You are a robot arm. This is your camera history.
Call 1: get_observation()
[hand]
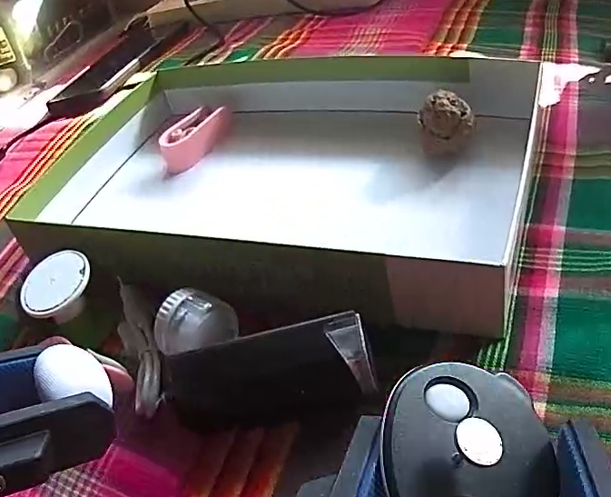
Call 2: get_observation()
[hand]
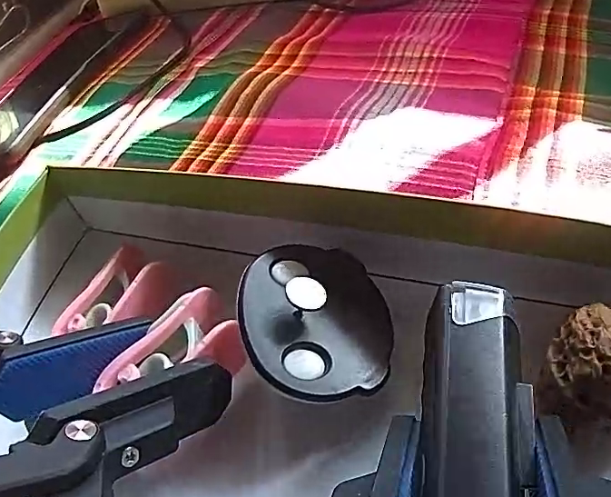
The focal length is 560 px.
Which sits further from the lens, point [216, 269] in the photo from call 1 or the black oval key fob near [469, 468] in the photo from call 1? point [216, 269] in the photo from call 1
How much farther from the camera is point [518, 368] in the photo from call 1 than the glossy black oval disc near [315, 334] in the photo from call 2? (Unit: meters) 0.027
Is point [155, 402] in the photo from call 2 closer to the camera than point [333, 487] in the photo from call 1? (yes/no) no
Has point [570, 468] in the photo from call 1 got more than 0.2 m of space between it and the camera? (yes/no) no
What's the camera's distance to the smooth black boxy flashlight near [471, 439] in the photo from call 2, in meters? 0.096
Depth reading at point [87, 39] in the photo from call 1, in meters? 0.640
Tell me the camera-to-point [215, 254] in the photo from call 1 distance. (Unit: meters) 0.203
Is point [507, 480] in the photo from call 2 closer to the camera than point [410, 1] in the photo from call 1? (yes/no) yes
